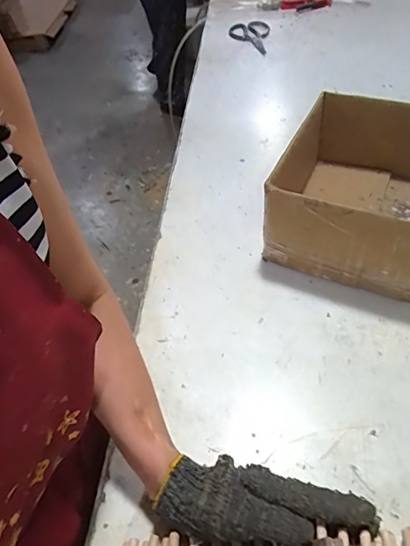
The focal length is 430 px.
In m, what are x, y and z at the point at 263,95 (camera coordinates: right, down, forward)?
(0.121, -0.369, 0.899)

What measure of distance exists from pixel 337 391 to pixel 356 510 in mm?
146

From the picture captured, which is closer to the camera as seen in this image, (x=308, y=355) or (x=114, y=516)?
(x=114, y=516)

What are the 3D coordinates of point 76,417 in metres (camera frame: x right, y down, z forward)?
(-0.096, 0.108, 0.325)

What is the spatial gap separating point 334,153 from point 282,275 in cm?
28.8

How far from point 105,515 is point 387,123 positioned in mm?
634

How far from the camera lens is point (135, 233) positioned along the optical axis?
196.4 cm

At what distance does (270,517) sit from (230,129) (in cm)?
68.1

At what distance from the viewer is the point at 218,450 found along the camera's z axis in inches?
17.37

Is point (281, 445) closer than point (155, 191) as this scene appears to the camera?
Yes

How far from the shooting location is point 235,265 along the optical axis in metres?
0.603

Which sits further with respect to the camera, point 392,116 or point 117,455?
point 392,116

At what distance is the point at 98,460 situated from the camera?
44.8cm

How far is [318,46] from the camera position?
100.5 cm

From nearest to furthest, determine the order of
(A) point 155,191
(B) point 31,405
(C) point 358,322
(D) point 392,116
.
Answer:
(B) point 31,405
(C) point 358,322
(D) point 392,116
(A) point 155,191

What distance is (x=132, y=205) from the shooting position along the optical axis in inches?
82.32

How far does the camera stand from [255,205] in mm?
676

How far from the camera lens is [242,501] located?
1.108 ft

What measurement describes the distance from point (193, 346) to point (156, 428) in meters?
0.141

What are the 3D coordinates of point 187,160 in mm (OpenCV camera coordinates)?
(-32, -201, 770)

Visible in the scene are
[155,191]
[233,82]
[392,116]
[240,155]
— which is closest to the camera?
[392,116]

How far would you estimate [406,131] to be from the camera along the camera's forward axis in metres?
0.638

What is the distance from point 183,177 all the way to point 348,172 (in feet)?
0.881
